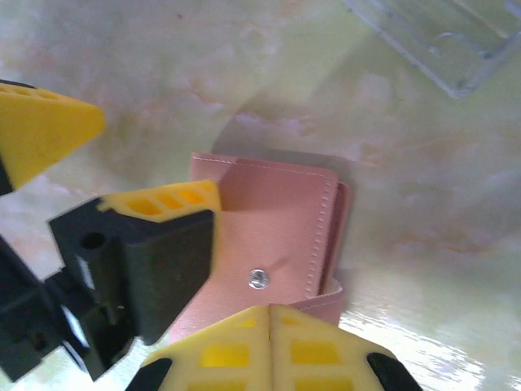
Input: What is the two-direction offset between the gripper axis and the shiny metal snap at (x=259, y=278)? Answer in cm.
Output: Left by 0.3 cm, then down by 2.0 cm.
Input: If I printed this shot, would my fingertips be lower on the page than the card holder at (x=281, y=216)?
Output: Yes.
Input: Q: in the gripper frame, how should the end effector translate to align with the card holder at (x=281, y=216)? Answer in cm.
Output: Right by 0.6 cm, then up by 0.6 cm.
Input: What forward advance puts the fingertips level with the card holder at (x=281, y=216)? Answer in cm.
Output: 5.2 cm.
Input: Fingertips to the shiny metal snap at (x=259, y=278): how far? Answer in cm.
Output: 4.8 cm.
